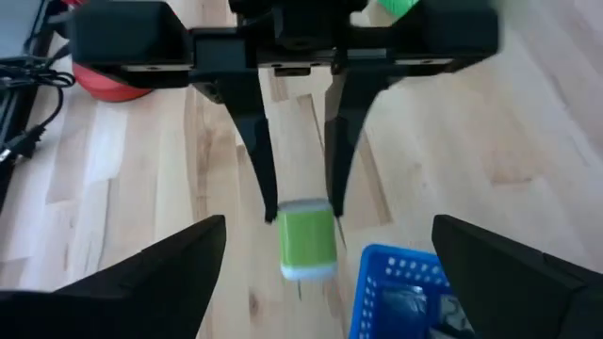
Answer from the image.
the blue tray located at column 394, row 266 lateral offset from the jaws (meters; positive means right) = +0.053
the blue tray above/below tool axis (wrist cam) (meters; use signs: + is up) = -0.080
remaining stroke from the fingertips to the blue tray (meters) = 0.081
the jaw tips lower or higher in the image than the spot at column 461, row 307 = higher
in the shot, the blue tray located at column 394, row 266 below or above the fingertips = below
